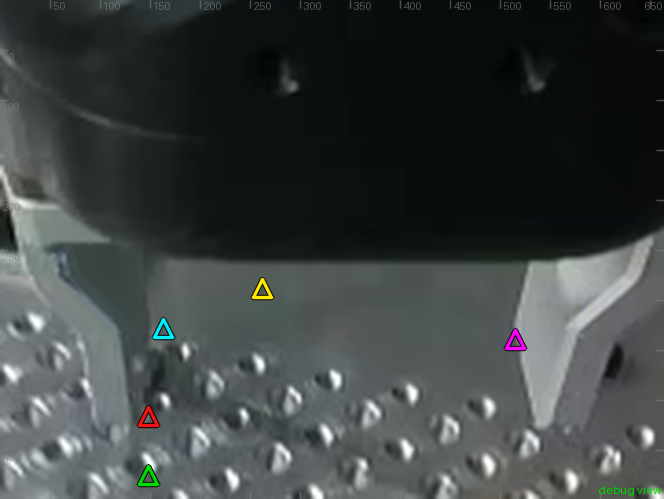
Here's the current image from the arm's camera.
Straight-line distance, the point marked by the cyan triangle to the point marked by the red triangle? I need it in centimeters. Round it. That's roughly 3 cm.
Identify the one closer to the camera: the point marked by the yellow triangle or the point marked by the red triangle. Going with the point marked by the red triangle.
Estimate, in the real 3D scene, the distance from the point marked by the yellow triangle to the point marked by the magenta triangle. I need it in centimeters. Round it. My estimate is 7 cm.
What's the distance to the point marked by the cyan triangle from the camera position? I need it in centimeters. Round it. 29 cm from the camera.
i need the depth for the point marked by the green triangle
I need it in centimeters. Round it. The depth is 25 cm.
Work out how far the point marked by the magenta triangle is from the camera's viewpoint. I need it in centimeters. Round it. That's 31 cm.
